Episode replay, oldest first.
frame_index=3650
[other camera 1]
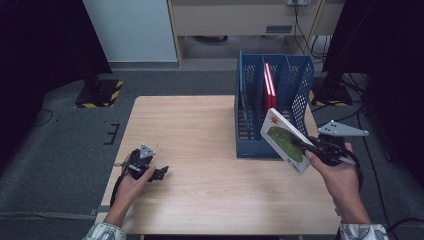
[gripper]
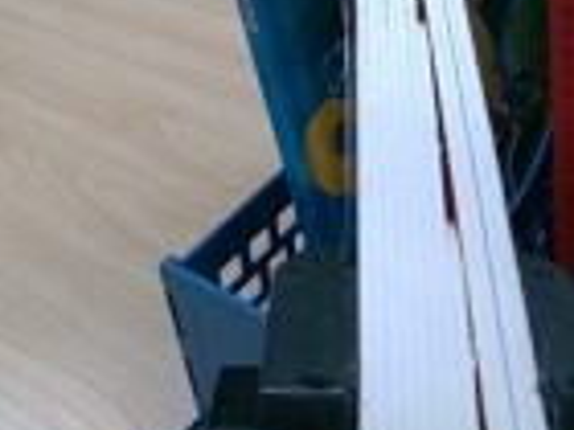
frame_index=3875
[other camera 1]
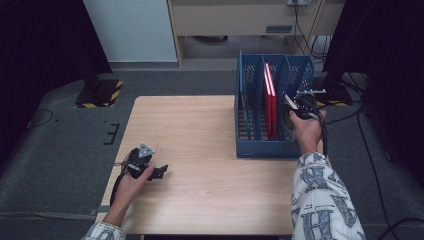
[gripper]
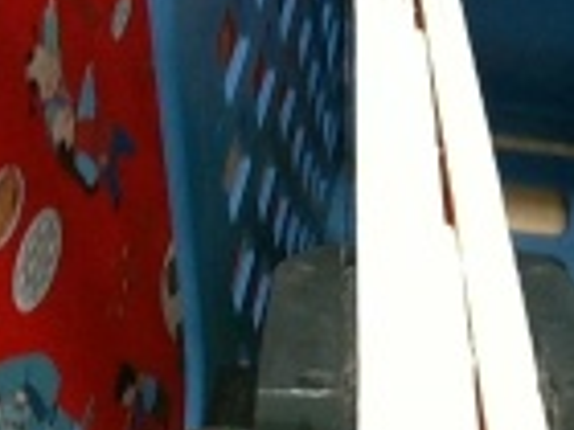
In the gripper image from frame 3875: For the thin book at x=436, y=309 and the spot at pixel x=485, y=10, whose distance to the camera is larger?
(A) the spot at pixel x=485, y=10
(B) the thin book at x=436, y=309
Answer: (A)
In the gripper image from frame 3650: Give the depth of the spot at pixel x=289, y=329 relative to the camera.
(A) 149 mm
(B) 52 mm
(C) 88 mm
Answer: (C)
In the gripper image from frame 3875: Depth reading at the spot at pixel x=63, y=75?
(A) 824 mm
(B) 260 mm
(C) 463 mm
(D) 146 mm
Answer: (D)
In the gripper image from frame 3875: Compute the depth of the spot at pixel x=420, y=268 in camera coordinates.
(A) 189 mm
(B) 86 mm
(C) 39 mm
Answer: (B)
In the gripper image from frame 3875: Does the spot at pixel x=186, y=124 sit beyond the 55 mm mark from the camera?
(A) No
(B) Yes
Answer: (B)
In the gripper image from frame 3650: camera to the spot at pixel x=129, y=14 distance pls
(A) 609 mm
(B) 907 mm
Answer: (A)
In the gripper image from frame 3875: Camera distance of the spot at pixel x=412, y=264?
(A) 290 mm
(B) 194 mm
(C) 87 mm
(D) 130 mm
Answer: (C)
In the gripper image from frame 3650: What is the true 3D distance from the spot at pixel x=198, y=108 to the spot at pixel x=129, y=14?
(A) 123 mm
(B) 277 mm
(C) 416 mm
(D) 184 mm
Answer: (A)
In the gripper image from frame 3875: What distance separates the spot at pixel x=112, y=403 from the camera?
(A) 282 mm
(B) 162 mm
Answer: (B)
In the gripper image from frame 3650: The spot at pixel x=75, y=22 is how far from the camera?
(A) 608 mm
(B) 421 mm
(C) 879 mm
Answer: (A)
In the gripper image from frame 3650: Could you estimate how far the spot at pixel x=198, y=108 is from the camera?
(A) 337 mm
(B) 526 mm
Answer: (B)
